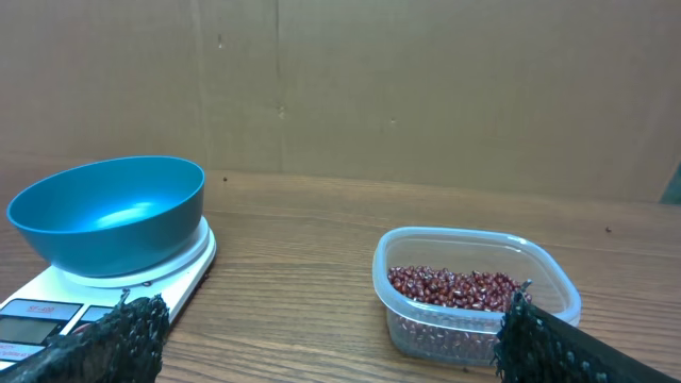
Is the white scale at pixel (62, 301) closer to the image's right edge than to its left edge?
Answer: No.
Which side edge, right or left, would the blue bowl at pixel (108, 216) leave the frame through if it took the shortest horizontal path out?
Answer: Left.
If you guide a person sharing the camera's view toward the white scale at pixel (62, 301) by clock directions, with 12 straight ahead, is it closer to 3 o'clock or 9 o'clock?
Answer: 9 o'clock.
